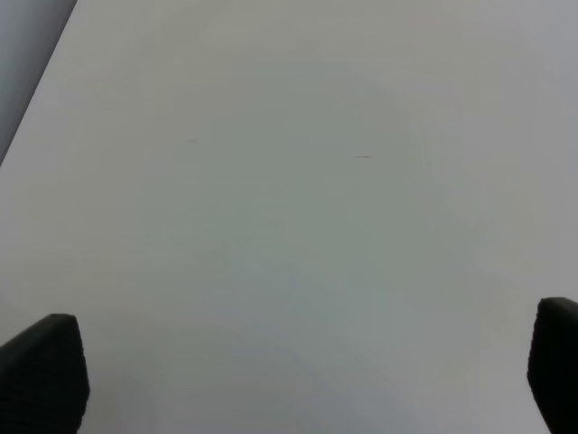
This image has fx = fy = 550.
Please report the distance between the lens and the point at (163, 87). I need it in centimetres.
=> 50.3 cm.
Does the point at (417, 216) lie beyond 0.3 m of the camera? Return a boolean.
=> True
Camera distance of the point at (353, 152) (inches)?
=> 18.2 in.
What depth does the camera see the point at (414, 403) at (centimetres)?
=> 35.2 cm.
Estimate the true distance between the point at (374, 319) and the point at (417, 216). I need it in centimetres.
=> 9.4 cm.
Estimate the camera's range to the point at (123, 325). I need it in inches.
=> 15.0 in.
